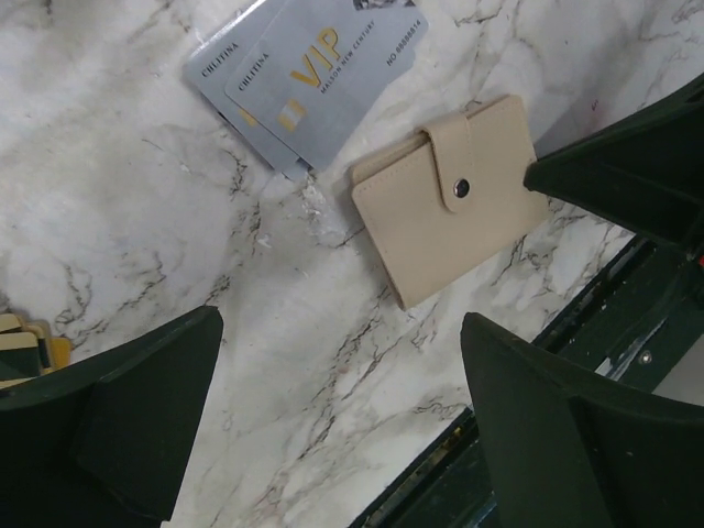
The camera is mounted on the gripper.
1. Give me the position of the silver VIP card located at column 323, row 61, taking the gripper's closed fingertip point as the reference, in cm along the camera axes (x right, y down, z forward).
[-0.7, -10.6, 3.1]
